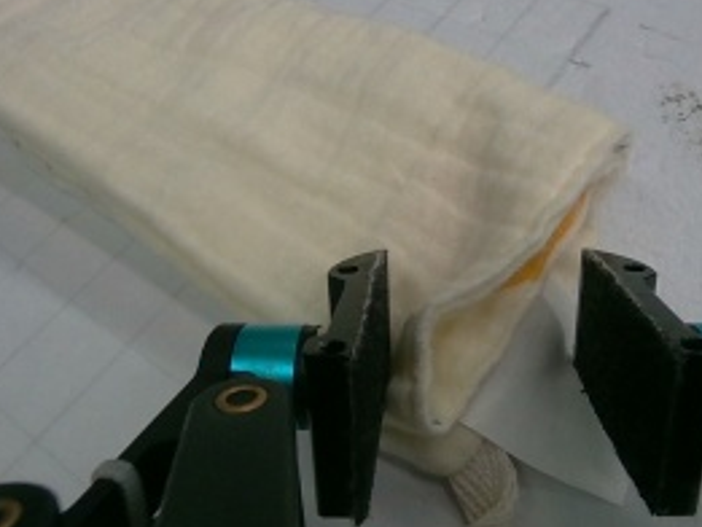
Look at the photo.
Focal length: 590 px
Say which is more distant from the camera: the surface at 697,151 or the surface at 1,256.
the surface at 1,256
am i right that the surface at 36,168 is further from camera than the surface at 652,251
yep
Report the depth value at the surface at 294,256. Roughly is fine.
11 centimeters
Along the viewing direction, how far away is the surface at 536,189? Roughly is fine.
10 centimeters
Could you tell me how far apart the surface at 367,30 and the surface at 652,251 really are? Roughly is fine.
8 centimeters
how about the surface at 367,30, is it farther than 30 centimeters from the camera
nope
